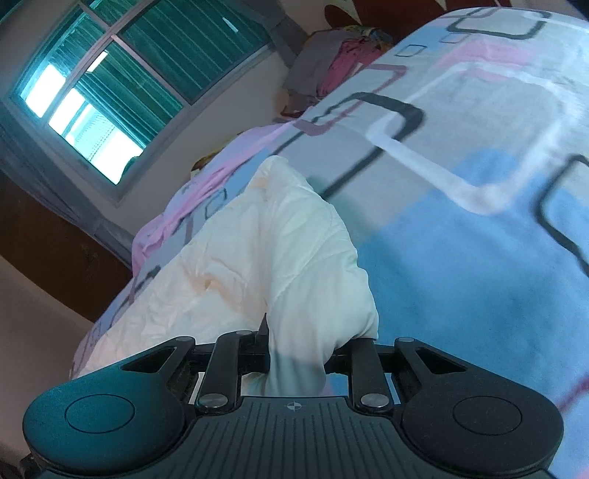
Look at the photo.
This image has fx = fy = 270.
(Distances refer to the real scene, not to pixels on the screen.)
A straight line from the spot at pixel (459, 317) to the spot at pixel (351, 47) would be 54.0in long.
Between the spot at pixel (194, 79) and the spot at pixel (459, 317), the greater distance from the camera belongs to the spot at pixel (194, 79).
From the viewpoint of this photo, the spot at pixel (478, 285) is 6.4in away.
The 3D distance between the spot at pixel (194, 79) and the spot at pixel (505, 271) comes to 78.1in.
The distance from the camera to the spot at pixel (351, 47) exceeds that to the spot at pixel (464, 74) by 28.9in.
The spot at pixel (457, 163) lies at roughly 9.2in from the camera.
